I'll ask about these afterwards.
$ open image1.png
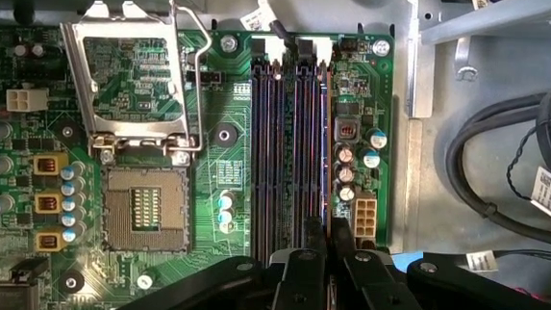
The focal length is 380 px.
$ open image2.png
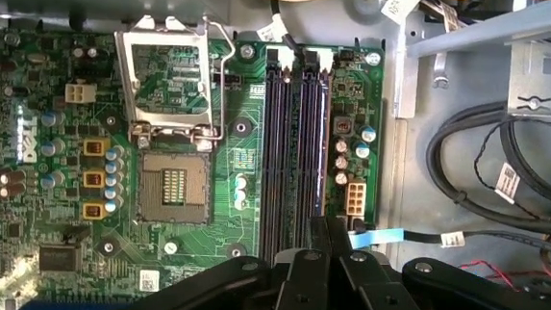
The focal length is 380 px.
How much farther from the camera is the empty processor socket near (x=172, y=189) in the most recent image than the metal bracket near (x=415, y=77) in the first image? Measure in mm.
33 millimeters.

